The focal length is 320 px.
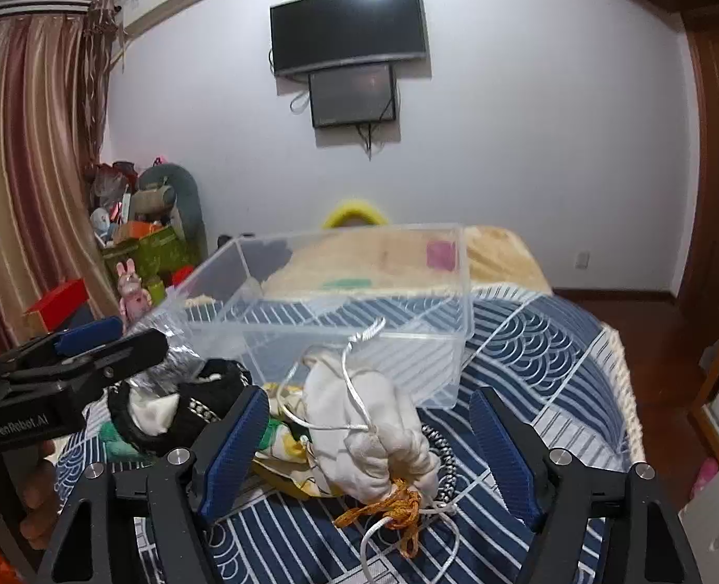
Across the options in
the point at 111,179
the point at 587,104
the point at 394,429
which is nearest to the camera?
the point at 394,429

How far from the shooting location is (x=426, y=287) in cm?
33.6

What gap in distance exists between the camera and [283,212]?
66.25 inches

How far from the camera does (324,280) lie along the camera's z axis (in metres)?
0.360

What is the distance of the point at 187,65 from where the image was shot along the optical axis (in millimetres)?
1323

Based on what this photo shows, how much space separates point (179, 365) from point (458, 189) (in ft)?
5.089

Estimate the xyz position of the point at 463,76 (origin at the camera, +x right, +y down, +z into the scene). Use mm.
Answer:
(483, -1036, 1223)

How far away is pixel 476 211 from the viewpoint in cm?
152.4

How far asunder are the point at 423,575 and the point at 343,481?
76mm

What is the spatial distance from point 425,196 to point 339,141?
1.663ft

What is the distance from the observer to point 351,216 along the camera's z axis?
5.301ft

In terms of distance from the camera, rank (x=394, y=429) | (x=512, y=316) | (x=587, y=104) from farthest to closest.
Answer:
1. (x=587, y=104)
2. (x=512, y=316)
3. (x=394, y=429)

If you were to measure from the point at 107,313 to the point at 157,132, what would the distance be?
1128 mm

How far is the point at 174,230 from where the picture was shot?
156.6 cm

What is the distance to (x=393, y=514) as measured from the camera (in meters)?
0.112

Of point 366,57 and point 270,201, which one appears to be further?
point 270,201

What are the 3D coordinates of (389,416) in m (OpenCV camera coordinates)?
(0.014, 0.057, 0.140)

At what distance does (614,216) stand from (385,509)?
1.957 metres

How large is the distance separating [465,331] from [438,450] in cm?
8.2

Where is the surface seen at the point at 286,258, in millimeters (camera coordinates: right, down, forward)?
(-82, -38, 356)

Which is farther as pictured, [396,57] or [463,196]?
[463,196]

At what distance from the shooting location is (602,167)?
1260mm

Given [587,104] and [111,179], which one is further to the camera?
[111,179]
